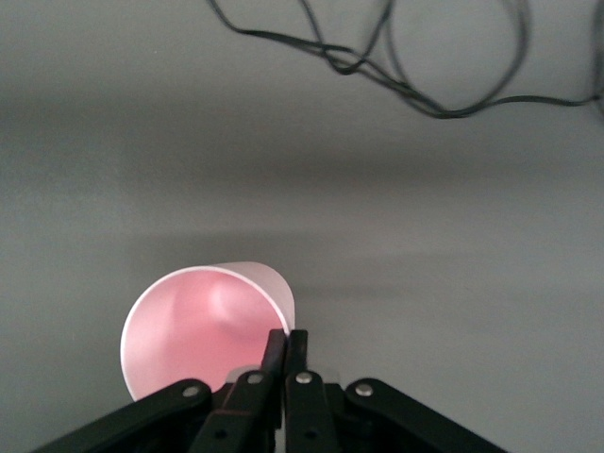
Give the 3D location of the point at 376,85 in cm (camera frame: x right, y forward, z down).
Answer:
(6.6, 33.8, -13.2)

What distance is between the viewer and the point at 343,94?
34.0 centimetres

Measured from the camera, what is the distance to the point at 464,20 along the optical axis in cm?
33.0

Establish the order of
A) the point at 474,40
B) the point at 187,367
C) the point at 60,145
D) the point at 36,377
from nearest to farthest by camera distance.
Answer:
1. the point at 187,367
2. the point at 474,40
3. the point at 60,145
4. the point at 36,377

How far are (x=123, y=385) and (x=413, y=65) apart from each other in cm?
43.0

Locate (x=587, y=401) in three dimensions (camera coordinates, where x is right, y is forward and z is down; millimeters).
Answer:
(282, 362, 173)

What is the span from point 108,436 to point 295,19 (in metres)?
0.347

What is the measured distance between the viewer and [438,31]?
0.332 meters

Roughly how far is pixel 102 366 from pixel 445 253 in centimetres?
36.8

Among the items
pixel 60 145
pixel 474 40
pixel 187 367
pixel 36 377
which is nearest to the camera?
pixel 187 367

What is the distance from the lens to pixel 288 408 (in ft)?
0.334

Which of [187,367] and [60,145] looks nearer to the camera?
[187,367]

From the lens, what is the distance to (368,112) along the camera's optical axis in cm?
34.1

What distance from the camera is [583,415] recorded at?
1.192 ft

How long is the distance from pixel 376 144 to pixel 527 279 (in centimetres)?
19.6

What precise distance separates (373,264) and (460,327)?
10.7 cm

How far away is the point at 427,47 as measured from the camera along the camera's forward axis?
0.333 m

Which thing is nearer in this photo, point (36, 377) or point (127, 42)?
point (127, 42)

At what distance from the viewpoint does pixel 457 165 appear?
343mm

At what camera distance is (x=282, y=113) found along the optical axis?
34.4 cm

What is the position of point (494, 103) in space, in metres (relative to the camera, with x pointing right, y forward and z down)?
(0.176, 0.336, -0.116)

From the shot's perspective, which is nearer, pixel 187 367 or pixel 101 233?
pixel 187 367

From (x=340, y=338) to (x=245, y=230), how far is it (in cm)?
14.2
